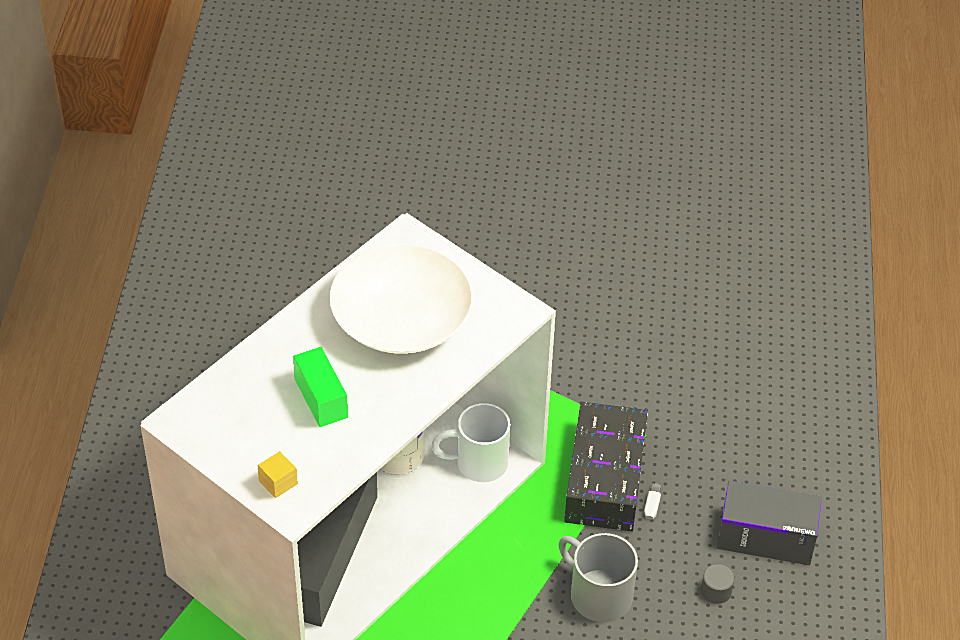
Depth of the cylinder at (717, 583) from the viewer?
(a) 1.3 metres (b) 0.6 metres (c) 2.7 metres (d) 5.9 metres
(c) 2.7 metres
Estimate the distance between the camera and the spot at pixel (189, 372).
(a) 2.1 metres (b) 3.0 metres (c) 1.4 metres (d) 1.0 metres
(b) 3.0 metres
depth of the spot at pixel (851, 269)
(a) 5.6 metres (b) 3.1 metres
(b) 3.1 metres
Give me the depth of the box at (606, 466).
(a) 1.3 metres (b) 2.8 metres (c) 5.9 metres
(b) 2.8 metres
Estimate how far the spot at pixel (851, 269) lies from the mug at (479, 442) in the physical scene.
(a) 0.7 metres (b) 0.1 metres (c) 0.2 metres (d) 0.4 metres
(a) 0.7 metres
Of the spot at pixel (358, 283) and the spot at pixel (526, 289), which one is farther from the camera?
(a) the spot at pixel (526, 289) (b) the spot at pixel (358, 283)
(a) the spot at pixel (526, 289)
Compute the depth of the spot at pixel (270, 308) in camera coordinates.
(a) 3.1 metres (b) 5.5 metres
(a) 3.1 metres
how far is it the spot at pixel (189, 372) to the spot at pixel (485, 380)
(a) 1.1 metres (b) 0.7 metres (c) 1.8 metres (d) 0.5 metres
(d) 0.5 metres
